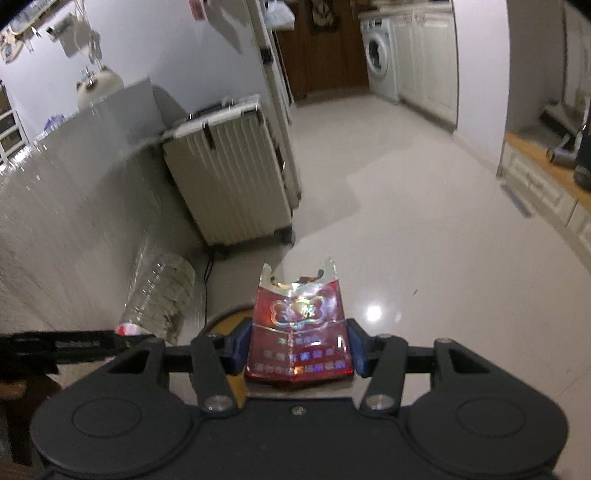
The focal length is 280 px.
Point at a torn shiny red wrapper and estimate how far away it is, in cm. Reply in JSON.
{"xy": [298, 329], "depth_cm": 12.7}
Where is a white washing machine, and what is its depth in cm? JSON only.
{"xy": [381, 63], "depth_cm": 199.1}
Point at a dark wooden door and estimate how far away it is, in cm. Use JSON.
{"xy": [325, 55], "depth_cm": 237.9}
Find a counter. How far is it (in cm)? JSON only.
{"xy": [74, 192], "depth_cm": 37.5}
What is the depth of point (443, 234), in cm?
95.5
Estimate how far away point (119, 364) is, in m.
0.069
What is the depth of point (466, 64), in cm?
101.3
